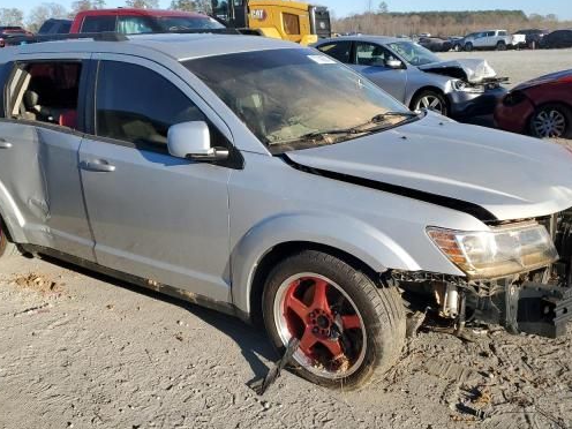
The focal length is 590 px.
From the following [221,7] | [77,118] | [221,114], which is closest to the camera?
[221,114]

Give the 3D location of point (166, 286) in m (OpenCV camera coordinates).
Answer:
(-0.74, 0.45, 3.66)

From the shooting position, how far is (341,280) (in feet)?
9.48

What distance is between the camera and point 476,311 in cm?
278

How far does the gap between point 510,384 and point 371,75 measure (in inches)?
348

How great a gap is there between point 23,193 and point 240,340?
6.61ft

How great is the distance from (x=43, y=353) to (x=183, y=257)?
1.06m

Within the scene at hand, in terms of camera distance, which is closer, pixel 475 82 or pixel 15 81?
pixel 15 81

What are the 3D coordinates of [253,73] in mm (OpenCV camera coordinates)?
(-201, -856, 3638)

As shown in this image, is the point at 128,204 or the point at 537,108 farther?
the point at 537,108

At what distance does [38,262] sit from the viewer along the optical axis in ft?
16.4

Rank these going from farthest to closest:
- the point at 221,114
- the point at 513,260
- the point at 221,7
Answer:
the point at 221,7
the point at 221,114
the point at 513,260

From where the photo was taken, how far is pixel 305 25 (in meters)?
16.2

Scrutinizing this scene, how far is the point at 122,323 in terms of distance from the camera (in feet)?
12.7

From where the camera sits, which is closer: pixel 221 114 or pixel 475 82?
pixel 221 114

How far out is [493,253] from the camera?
270 centimetres

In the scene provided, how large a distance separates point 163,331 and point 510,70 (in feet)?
74.9

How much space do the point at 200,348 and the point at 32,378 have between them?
0.96 m

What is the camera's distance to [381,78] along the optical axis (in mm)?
11090

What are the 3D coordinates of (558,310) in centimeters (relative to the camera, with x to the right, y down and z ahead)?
(123, 44, 272)

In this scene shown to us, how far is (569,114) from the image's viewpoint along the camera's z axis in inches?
361

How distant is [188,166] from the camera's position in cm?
331

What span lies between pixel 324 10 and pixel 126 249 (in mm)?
16443
